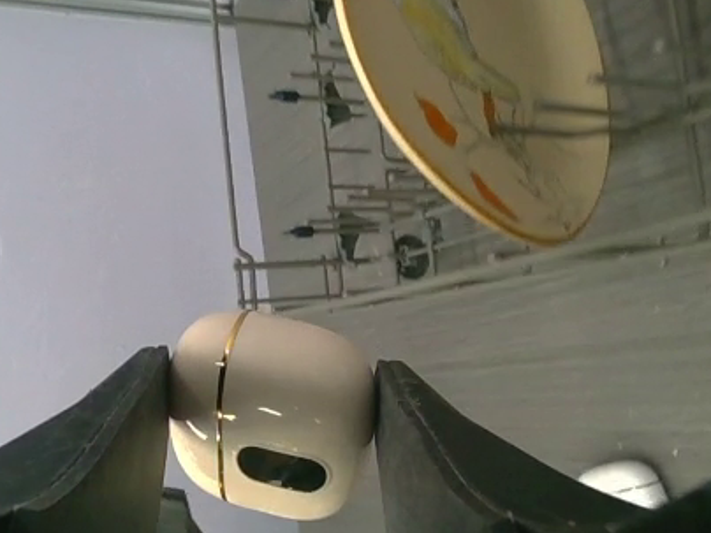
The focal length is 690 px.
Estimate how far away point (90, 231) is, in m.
0.825
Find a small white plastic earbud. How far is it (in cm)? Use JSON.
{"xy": [273, 398], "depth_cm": 13.0}
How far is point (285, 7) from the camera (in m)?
0.736
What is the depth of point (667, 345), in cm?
36.7
